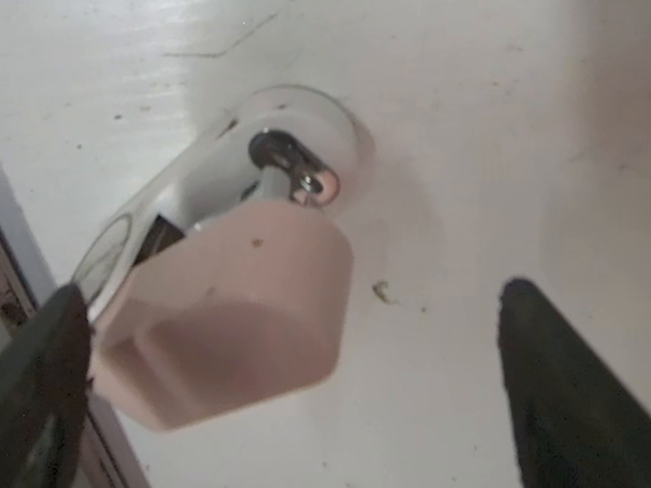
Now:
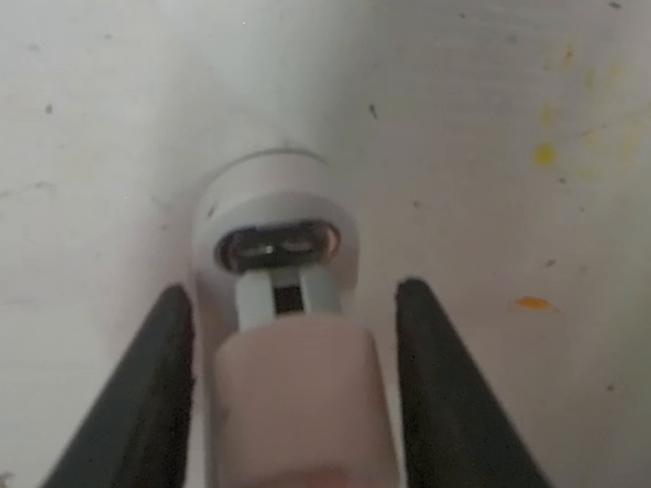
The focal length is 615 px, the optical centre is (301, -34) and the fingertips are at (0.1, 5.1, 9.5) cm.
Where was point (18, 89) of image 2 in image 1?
out of view
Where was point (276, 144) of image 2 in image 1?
out of view
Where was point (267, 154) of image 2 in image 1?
out of view
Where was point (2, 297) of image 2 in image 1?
[325, 96]
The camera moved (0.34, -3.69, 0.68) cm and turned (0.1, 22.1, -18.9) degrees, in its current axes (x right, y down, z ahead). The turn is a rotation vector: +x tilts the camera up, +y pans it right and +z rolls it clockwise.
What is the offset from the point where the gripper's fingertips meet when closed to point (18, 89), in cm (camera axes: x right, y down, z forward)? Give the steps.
In image 1: out of view, so can't triangulate
Depth: about 9.2 cm
Right of the camera = (x - centre x) * depth / focal length = (18 - 301) * 9.2 / 615 = -4.2 cm
Down from the camera = (y - centre y) * depth / focal length = (89 - (-34)) * 9.2 / 615 = 1.8 cm
From the fingertips = (right, down, depth) - fingertips = (-4.2, 1.8, 9.2) - (0.1, 5.1, 9.5) = (-4.3, -3.3, -0.3) cm
Between the fingers? no
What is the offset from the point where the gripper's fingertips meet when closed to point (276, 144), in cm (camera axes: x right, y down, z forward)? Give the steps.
In image 1: out of view, so can't triangulate
Depth: about 10.3 cm
Right of the camera: about -0.4 cm
Down from the camera: about 2.8 cm
From the fingertips = (right, down, depth) - fingertips = (-0.4, 2.8, 10.3) - (0.1, 5.1, 9.5) = (-0.5, -2.3, 0.8) cm
Between the fingers? no
